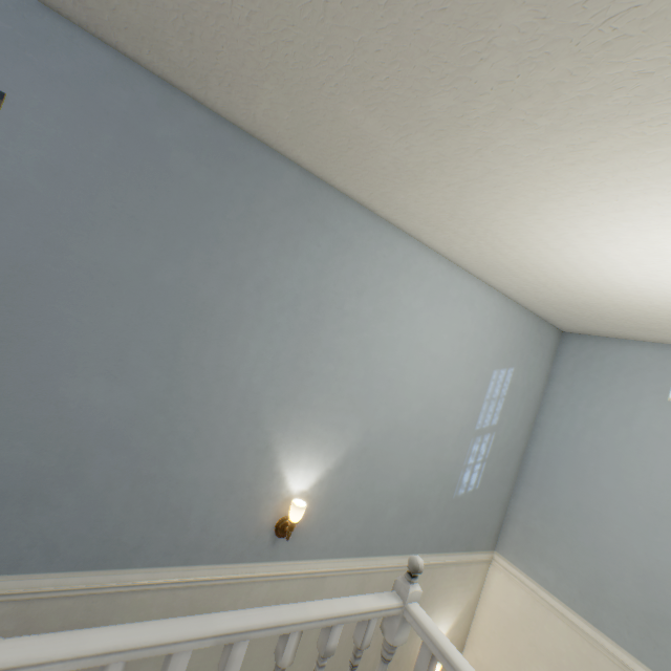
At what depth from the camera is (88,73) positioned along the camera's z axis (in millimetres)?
1463

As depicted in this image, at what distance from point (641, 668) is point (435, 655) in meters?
2.86

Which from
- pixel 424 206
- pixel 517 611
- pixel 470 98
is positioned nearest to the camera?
pixel 470 98

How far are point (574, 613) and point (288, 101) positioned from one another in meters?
4.30

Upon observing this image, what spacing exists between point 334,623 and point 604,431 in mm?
3207

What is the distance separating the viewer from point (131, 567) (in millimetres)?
1812

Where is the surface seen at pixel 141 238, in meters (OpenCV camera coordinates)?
(-0.95, -0.47, 1.64)

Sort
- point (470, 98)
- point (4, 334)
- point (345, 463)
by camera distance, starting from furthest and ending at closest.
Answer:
point (345, 463) > point (4, 334) > point (470, 98)

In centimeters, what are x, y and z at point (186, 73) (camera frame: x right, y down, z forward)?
(-67, -117, 150)

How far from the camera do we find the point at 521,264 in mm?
2293

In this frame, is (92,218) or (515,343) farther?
(515,343)

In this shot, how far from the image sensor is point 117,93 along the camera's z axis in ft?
4.99

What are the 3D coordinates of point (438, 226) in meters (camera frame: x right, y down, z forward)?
(0.66, -0.69, 2.15)

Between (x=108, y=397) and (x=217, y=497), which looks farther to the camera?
(x=217, y=497)

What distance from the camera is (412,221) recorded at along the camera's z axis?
220 cm

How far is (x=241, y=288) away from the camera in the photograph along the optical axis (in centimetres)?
190

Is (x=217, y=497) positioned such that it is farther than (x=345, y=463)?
No

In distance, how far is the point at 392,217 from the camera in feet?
7.34

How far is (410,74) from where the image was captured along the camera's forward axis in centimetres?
112

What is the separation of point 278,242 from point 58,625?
7.47 ft

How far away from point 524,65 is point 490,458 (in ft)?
10.5

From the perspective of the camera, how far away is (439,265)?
8.59ft

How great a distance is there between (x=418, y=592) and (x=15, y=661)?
3.54 ft
